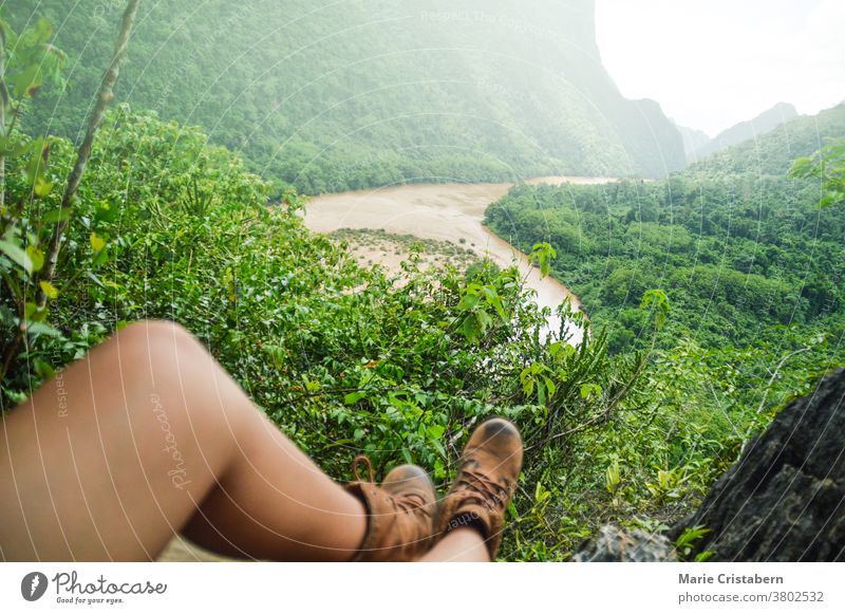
gripper opening for the brown hiking boot at column 484, row 483: 4.0 inches
